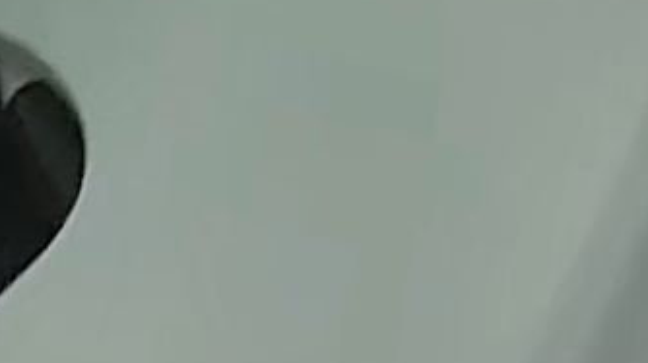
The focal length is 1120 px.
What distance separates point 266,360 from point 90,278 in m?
0.141

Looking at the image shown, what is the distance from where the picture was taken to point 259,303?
2.690 ft

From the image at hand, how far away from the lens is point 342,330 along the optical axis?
0.832 meters

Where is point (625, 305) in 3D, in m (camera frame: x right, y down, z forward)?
(0.198, 0.081, 0.728)

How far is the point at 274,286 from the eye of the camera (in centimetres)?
82.5

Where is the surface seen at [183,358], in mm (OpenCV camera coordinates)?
(-97, 123, 790)

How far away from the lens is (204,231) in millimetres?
815

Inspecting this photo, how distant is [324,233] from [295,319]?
0.220ft

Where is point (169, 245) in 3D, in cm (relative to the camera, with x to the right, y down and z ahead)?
(-10.8, 4.5, 80.0)

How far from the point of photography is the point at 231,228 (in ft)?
2.703

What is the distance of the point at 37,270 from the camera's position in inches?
29.94

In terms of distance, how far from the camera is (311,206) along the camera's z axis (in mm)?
854

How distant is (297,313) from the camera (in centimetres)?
82.7

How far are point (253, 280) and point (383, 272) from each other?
98 millimetres

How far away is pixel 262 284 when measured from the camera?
82.3 centimetres

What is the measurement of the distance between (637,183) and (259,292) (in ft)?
0.973
